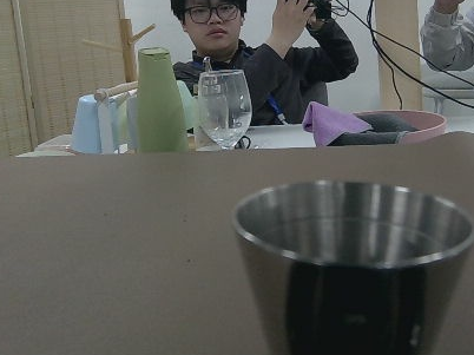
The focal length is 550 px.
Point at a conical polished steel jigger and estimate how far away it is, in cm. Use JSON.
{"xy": [328, 322], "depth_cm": 15.9}
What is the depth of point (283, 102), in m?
1.52
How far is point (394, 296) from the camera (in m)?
0.15
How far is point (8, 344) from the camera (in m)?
0.29
